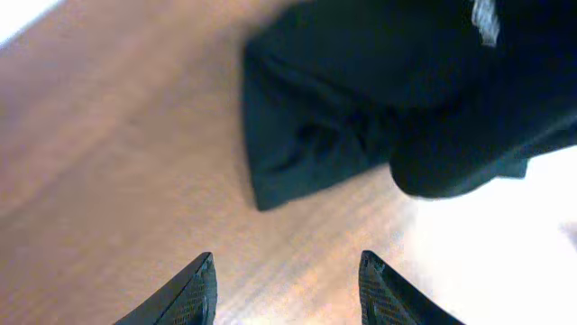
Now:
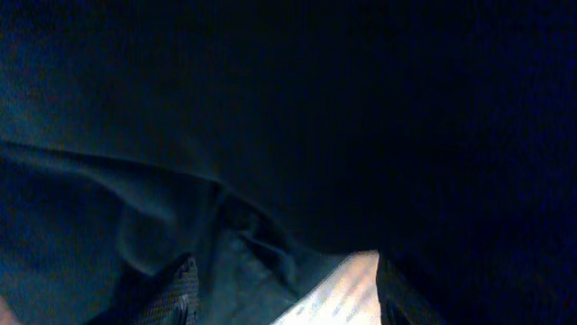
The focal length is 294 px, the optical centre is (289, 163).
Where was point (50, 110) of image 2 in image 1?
[288, 51]
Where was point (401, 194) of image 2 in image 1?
[415, 134]
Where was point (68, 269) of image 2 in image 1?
[265, 119]
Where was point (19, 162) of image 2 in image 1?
[263, 67]
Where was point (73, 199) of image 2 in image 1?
[279, 90]
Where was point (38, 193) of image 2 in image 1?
[265, 82]
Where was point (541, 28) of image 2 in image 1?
[482, 84]
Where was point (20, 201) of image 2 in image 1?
[257, 83]
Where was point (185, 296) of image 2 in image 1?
on the gripper
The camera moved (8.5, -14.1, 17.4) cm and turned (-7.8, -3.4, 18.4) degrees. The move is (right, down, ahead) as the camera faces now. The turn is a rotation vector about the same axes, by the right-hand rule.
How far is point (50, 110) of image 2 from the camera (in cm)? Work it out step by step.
Same point in image 1: (288, 51)
Lens distortion: small
Without the rotation = (288, 51) rotated by (7.8, 3.4, -18.4) degrees = (262, 7)
Disparity in x = 262 - 50 = 212 px
Pixels from centre = 262 - 289 = -27 px
Depth = (focal length × move right - pixels from centre × move ahead) / disparity = (294 × 8.5 - (-27) × 17.4) / 212 = (2499 - (-469.8)) / 212 = 2968.8 / 212 = 14.0 cm
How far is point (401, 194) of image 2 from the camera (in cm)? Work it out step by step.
Same point in image 1: (415, 134)
Lens distortion: small
Without the rotation = (415, 134) rotated by (7.8, 3.4, -18.4) degrees = (417, 48)
Disparity in y = 48 - 194 = -146 px
Pixels from centre = 48 - 163 = -115 px
Depth = (focal length × move down - pixels from centre × move ahead) / disparity = (294 × (-14.1) - (-115) × 17.4) / (-146) = (-4145.4 - (-2001)) / (-146) = -2144.4 / (-146) = 14.7 cm
